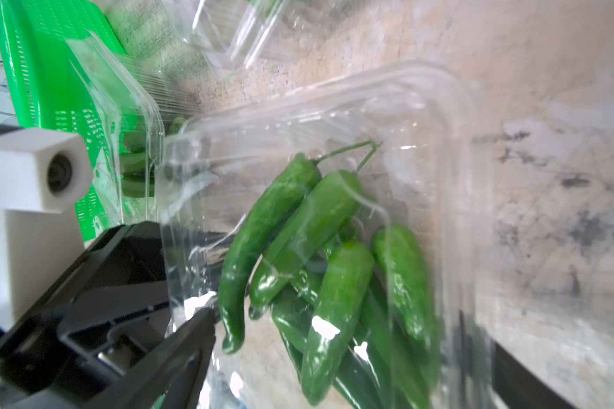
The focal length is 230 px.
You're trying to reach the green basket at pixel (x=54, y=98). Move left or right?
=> left
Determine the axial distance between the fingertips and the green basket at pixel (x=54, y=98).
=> around 0.179 meters
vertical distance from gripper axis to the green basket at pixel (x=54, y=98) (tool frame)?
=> up: 0.061 meters
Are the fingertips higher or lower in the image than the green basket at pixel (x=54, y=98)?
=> lower
